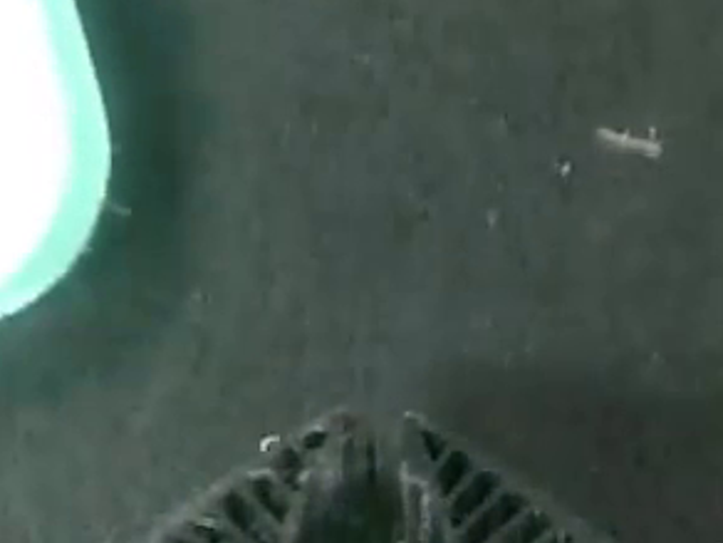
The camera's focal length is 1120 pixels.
the surface at (333, 157) distance from lens: 5.7 inches
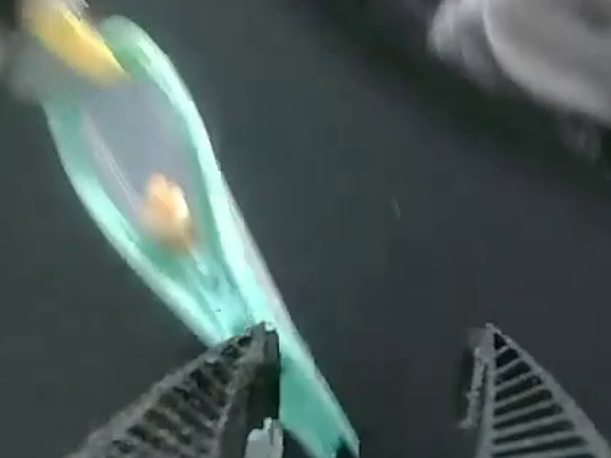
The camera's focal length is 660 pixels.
the surface at (450, 155) distance from lens: 19.1 inches
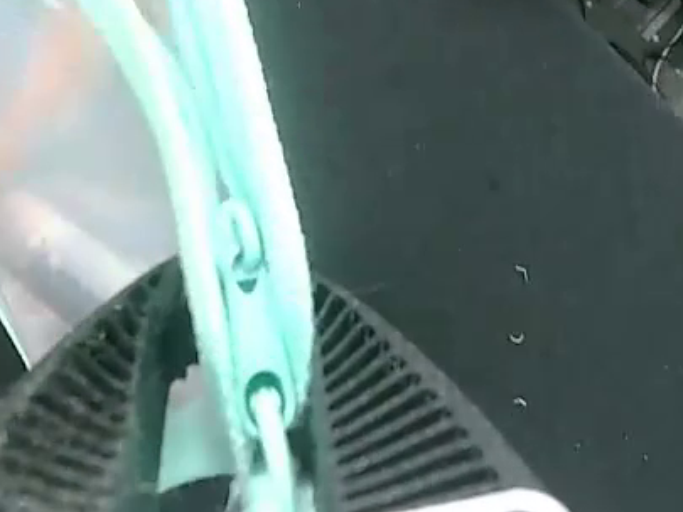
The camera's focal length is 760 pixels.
the surface at (260, 403) distance from lens: 4.5 inches
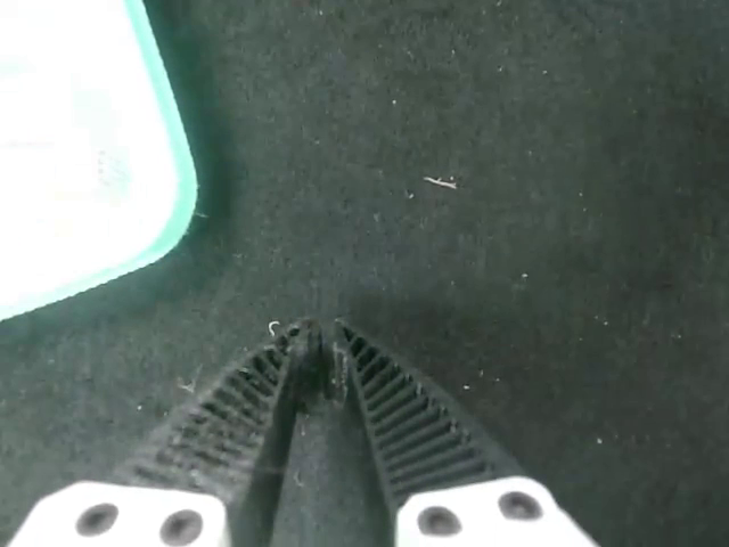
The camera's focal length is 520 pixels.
the surface at (691, 331) distance from lens: 5.4 inches
